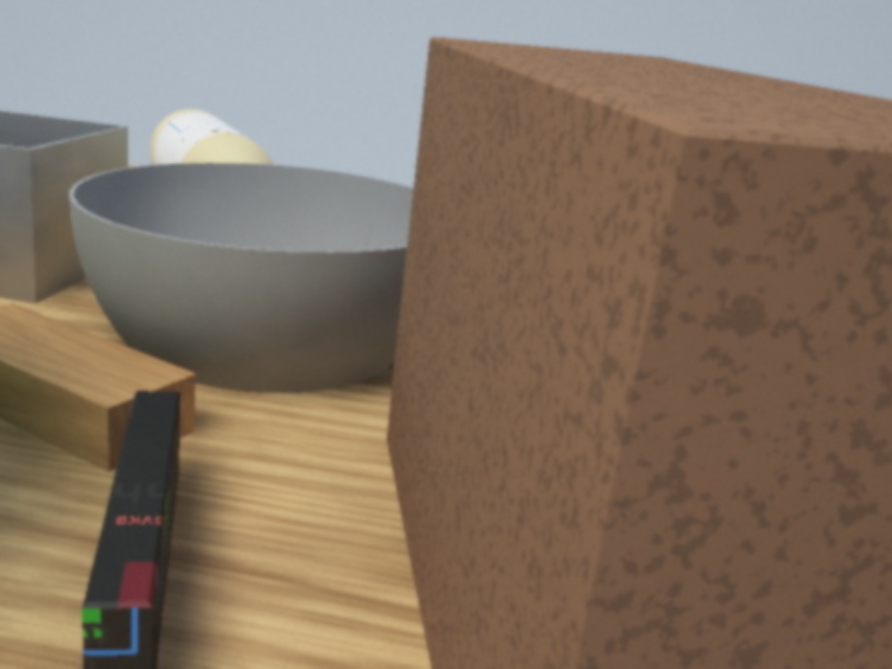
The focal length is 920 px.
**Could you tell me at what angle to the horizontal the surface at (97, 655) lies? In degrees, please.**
90

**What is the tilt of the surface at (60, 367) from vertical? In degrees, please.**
90

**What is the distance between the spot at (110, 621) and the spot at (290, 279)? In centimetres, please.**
14.0

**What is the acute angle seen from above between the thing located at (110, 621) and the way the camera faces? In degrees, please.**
15

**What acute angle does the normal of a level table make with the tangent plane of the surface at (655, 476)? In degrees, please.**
0

